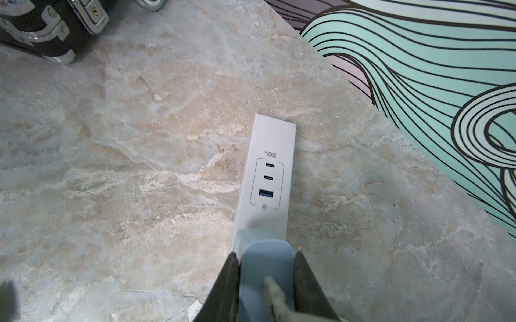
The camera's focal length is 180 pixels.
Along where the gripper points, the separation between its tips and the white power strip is 0.069 m.
